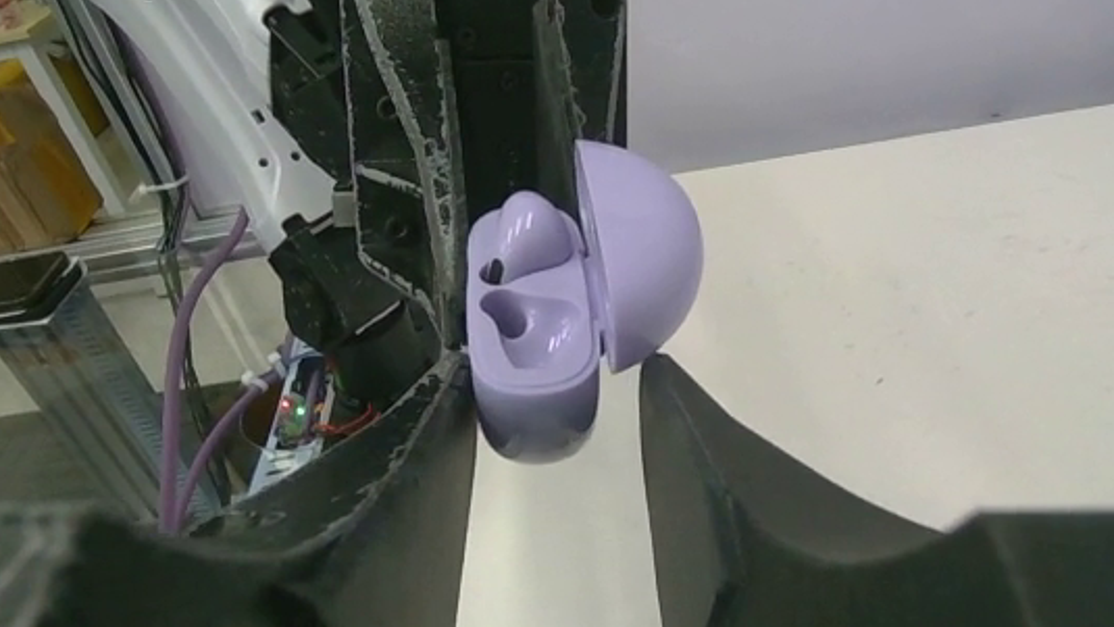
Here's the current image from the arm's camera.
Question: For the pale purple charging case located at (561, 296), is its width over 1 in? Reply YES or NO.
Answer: YES.

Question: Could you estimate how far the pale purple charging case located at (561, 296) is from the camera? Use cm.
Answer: About 12.7 cm.

